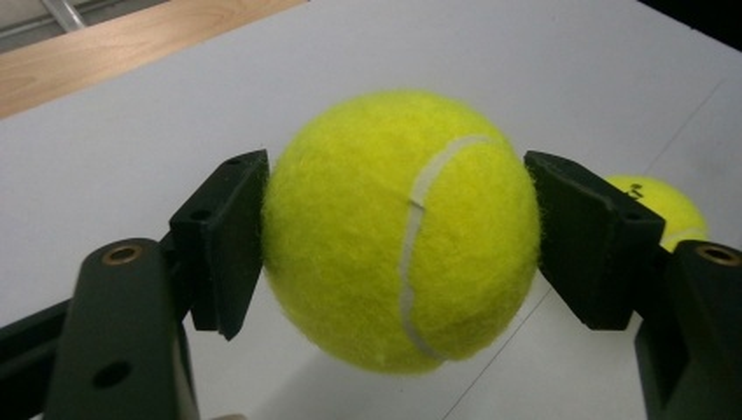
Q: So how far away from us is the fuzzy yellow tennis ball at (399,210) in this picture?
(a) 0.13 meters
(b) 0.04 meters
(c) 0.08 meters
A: (c)
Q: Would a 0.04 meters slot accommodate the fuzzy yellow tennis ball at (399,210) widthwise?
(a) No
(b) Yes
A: (a)
